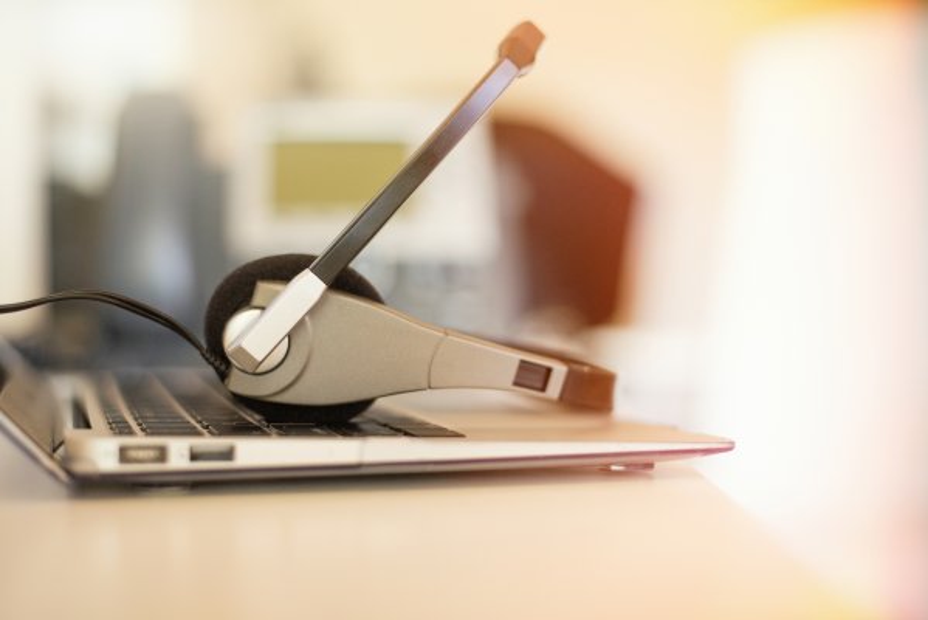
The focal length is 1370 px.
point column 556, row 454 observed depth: 0.403 m
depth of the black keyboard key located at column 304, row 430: 0.406 m
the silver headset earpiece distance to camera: 0.416 m
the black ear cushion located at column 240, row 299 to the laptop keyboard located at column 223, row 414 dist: 0.045 m
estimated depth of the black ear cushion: 0.419 m
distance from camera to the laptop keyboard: 0.443 m
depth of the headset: 0.412 m
